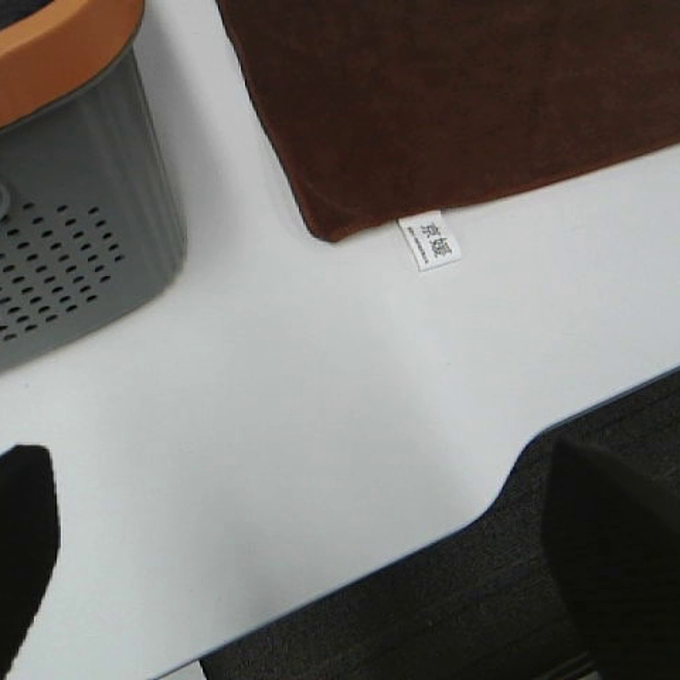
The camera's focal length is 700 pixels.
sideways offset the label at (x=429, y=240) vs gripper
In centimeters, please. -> 7.7cm right, more or less.
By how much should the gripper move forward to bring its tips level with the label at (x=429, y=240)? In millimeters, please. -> The label at (x=429, y=240) is 281mm ahead.
